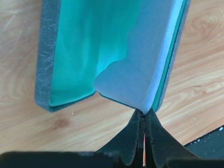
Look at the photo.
Depth reading at the cloth at pixel column 151, row 63?

128 mm

Depth reading at the point at column 17, row 35?

200 mm

Depth reading at the point at column 82, row 37?

197 mm

Depth reading at the point at column 158, row 136?

91 mm

